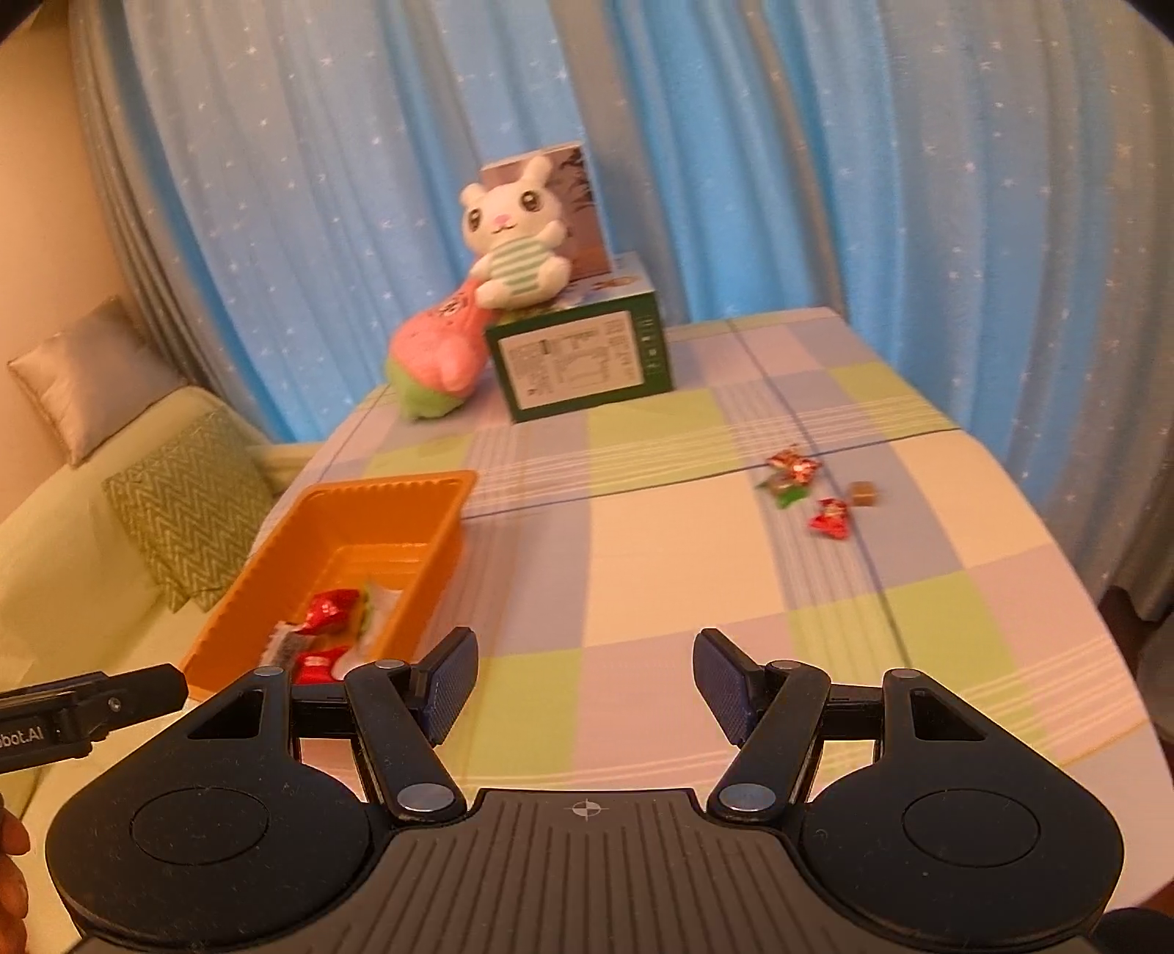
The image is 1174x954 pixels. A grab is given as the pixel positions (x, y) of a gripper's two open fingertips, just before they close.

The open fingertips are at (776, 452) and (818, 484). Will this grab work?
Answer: Yes

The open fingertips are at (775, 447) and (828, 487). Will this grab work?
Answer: Yes

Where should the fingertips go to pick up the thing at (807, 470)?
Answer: [[767, 459], [802, 493]]

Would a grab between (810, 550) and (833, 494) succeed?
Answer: Yes

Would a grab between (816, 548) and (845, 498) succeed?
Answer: Yes

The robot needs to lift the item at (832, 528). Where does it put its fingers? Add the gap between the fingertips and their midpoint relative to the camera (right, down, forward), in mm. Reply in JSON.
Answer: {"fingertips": [[820, 553], [838, 494]], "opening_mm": 73, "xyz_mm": [196, 12, 410]}

